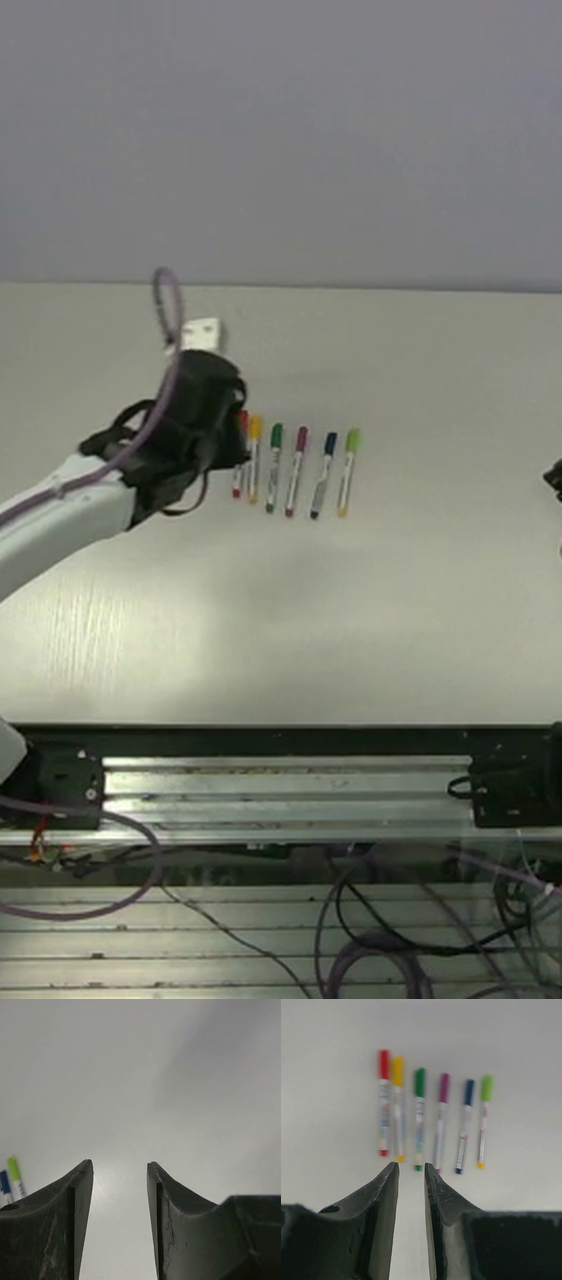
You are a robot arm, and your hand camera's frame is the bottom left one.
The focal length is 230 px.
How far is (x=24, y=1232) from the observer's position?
0.184 feet

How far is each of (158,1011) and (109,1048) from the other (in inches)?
3.29

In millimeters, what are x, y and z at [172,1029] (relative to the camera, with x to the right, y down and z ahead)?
(42, -144, 301)

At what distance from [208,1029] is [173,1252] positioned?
0.28 m

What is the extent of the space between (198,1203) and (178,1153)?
20.7cm

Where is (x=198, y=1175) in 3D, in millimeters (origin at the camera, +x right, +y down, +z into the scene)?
(69, 42, 279)

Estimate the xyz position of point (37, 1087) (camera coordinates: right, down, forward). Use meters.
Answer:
(-0.174, -0.088, 0.379)

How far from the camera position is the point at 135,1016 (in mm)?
321

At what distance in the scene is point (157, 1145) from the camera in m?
0.30

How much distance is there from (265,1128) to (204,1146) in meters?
0.07

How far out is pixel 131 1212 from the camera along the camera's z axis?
1.003 ft

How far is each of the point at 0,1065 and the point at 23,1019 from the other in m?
0.09

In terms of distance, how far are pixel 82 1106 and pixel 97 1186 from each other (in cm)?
12.1

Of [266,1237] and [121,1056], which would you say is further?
[121,1056]

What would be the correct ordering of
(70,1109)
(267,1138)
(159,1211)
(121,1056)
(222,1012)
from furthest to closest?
1. (70,1109)
2. (121,1056)
3. (222,1012)
4. (267,1138)
5. (159,1211)

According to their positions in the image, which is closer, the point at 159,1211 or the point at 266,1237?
the point at 266,1237

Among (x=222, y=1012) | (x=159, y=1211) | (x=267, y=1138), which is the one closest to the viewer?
(x=159, y=1211)

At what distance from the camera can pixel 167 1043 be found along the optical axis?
302 mm

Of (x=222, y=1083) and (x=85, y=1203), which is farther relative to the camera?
(x=222, y=1083)

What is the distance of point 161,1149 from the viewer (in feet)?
0.97

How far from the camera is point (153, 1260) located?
292 mm

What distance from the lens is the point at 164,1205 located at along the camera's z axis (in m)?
0.10

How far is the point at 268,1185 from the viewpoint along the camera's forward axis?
0.828 feet
